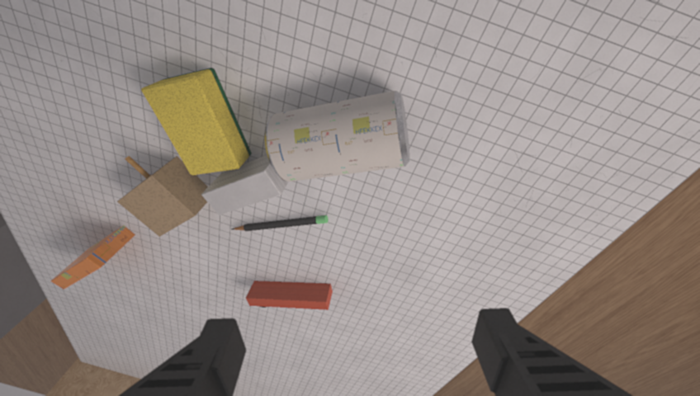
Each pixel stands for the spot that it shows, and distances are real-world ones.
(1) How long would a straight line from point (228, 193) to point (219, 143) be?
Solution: 5.3cm
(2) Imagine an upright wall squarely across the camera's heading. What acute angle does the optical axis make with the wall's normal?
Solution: 54 deg
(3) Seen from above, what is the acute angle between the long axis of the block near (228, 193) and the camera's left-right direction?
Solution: 25 deg
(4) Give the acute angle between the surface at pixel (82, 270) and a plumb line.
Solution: 90 deg
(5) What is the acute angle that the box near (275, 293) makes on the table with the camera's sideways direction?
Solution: 7 deg
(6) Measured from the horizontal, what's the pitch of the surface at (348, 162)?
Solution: 18 deg
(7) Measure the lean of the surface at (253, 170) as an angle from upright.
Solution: 0 deg
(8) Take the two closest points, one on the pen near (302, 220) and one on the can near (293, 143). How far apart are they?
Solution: 7.8cm
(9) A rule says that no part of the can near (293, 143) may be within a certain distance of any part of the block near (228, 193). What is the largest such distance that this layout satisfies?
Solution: 1.4cm
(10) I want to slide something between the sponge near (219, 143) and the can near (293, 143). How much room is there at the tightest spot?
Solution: 5.2cm
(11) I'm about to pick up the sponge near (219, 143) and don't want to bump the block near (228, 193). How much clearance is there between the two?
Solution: 0.7cm
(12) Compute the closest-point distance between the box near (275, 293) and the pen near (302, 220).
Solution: 10.8cm
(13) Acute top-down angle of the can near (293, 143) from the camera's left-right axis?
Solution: 13 deg
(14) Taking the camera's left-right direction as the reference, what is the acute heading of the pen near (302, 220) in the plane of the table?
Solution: 14 deg
